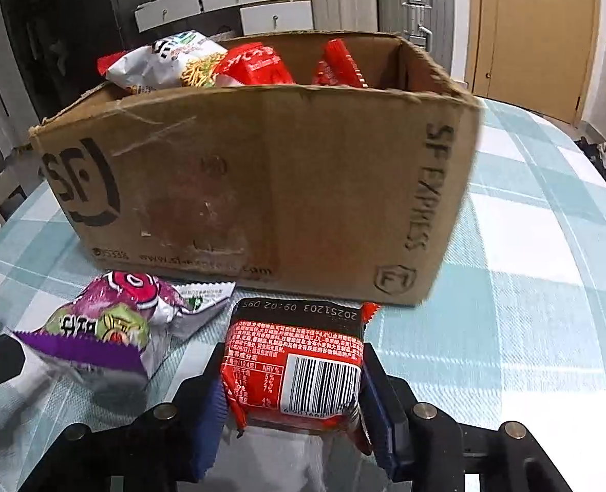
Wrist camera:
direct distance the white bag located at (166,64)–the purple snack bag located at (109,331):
0.159 meters.
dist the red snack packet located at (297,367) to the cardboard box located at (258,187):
0.062 meters.
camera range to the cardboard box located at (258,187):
0.108 meters.
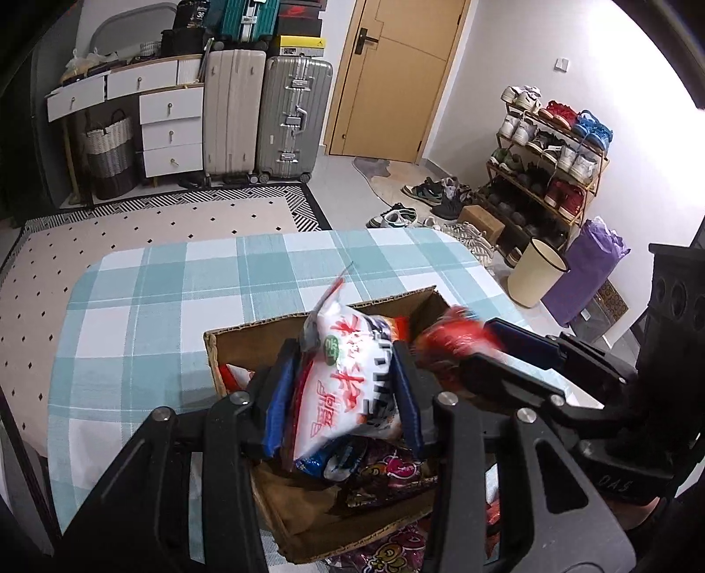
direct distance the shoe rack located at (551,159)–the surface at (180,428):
1.648 meters.
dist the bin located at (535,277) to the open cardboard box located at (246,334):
1.347 meters.
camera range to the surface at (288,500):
0.171 meters.
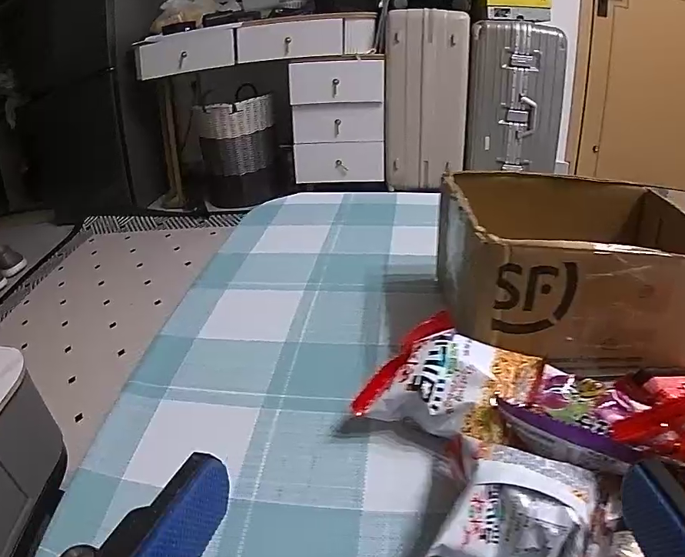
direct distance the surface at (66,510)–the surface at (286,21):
1.731 meters.
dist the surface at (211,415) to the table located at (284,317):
0.124 meters.
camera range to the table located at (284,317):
0.411 meters.
